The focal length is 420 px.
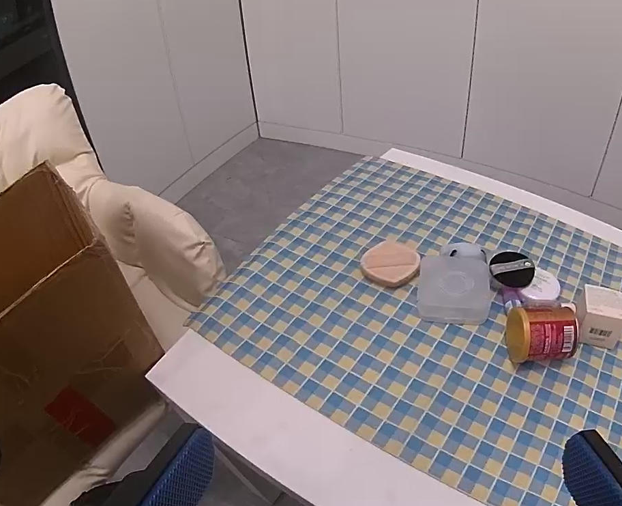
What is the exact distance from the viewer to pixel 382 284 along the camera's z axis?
47.3 cm

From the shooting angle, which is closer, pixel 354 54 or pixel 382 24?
pixel 382 24

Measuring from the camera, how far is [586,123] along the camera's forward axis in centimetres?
103.3

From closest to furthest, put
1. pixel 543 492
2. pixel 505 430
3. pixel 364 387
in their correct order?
pixel 543 492 → pixel 505 430 → pixel 364 387

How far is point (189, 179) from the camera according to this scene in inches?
61.43

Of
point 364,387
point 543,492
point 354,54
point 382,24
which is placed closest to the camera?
point 543,492

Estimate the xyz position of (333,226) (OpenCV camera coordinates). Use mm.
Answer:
(31, -36, 573)

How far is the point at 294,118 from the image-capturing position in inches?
65.67

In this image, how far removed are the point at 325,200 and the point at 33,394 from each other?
18.21 inches

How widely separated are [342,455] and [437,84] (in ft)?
4.019

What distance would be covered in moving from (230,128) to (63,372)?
145.2 centimetres

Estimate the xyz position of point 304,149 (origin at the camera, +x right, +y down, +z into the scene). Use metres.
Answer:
(-0.035, -0.423, 1.688)

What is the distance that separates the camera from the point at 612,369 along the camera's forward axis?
0.350 metres

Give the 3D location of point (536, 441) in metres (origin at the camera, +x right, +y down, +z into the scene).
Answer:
(0.202, 0.170, 0.314)

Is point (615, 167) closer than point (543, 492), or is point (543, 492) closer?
point (543, 492)

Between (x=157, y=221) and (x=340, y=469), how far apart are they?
1.238 feet

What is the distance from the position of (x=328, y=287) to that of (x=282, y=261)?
0.077 metres

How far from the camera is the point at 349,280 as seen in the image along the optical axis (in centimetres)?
49.4

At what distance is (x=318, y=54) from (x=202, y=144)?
0.543 metres

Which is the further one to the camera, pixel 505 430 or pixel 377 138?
pixel 377 138

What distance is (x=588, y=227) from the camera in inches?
20.43

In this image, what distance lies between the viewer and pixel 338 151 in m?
1.645

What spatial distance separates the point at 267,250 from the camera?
0.549 m
